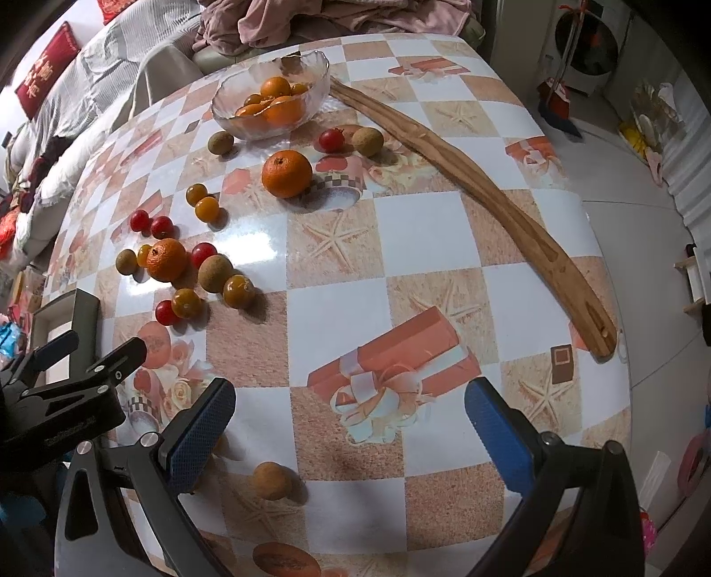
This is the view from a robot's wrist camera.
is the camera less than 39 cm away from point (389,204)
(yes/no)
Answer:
Yes
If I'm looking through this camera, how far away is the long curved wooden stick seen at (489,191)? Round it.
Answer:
About 17 cm.
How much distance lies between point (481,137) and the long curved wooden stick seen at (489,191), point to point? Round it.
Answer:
Around 8 cm.
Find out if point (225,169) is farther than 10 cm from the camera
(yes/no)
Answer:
Yes
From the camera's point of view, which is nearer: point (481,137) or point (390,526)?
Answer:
Point (390,526), by the look of it.
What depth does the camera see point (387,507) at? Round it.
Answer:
Roughly 13 cm.
